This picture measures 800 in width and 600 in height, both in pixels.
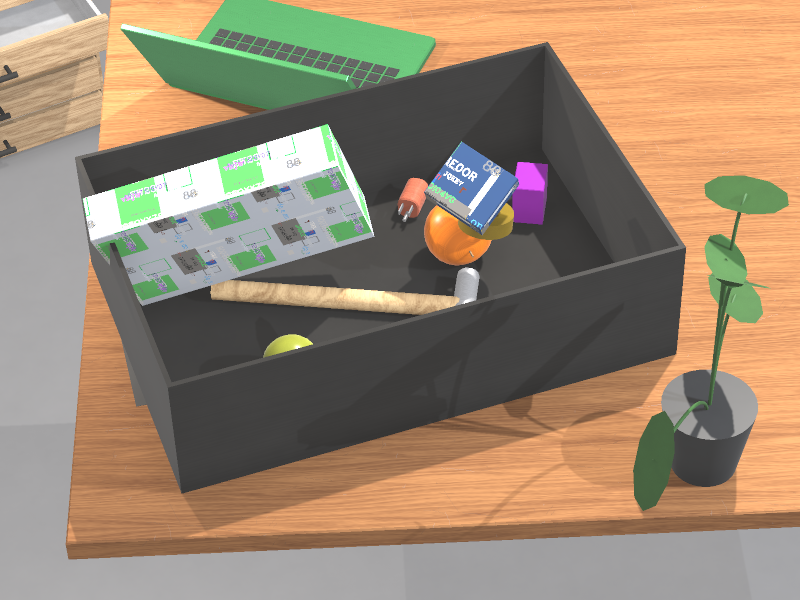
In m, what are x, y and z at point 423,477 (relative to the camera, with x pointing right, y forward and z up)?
(0.026, 2.527, -0.197)

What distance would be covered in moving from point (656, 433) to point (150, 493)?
577 millimetres

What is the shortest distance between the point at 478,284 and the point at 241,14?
24.27 inches

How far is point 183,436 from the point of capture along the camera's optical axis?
2456 millimetres

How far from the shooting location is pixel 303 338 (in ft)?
8.52

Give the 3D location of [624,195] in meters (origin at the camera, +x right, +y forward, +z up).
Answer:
(0.263, 2.668, 0.122)

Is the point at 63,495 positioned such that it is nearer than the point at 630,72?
No

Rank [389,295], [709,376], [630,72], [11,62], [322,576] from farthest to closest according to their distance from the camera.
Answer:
1. [11,62]
2. [322,576]
3. [630,72]
4. [389,295]
5. [709,376]

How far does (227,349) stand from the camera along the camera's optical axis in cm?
267.2

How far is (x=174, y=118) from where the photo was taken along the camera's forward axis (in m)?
2.98

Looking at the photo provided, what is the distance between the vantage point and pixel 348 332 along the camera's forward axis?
105.83 inches

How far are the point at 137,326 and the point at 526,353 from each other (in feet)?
1.43

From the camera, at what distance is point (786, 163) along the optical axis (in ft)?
9.50

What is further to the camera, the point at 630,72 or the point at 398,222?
the point at 630,72

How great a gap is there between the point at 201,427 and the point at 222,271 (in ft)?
0.94

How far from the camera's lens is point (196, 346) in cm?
267.6

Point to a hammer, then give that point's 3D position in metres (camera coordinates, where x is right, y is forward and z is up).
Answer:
[348, 296], at (-0.061, 2.698, 0.004)

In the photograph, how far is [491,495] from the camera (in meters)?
2.51

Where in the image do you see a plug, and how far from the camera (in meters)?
(412, 198), 2.811 meters
